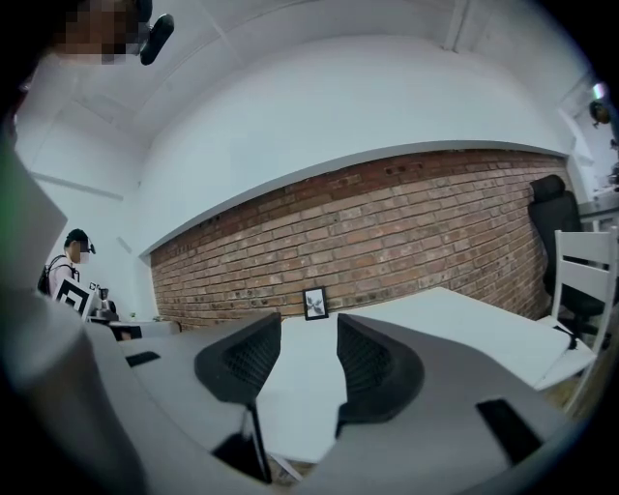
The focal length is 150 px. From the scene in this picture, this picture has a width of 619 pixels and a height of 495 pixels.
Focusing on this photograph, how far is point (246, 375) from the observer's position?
0.056m

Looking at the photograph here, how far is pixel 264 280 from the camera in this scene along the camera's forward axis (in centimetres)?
76.6

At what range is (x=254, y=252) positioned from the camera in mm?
792

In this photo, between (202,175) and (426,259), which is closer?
(426,259)

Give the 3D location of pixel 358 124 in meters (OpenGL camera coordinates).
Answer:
(0.227, 0.580, -0.560)

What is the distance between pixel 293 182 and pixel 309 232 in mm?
271

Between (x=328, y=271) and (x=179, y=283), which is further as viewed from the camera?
(x=179, y=283)

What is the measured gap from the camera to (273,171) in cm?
64.0

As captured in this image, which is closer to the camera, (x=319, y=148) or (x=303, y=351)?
(x=303, y=351)

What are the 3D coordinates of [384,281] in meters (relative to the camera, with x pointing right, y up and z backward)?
(0.341, -0.169, -0.624)

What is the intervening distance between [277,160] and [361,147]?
0.396m

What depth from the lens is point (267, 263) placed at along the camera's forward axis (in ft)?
2.521

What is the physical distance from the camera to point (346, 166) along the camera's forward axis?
0.700m

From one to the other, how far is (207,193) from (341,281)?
0.907m

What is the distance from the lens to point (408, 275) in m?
0.599

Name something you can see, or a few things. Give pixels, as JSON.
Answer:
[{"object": "tabletop", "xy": [455, 318]}]

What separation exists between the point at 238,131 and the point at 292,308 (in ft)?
3.669

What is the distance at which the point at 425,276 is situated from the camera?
0.578m
